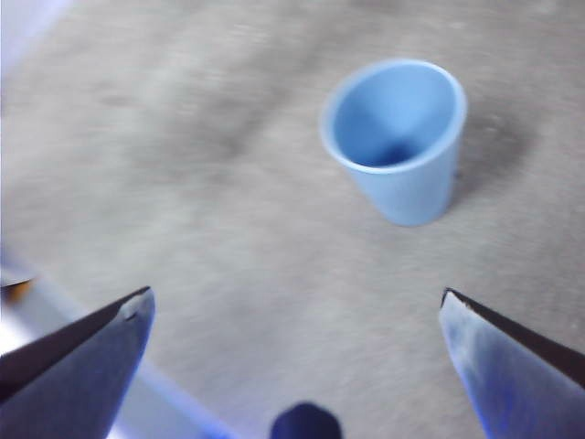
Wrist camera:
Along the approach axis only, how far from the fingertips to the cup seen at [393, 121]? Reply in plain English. Measured along the approach axis, the fingertips are short of the cup seen at [393, 121] by 195 millimetres.
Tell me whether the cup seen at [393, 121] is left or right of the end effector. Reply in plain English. Relative to my fingers, the cup seen at [393, 121] is on my right.
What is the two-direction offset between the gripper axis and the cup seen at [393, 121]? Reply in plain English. To center the cup seen at [393, 121] on the tool axis, the gripper moves 70 millimetres to the right and 29 millimetres up.
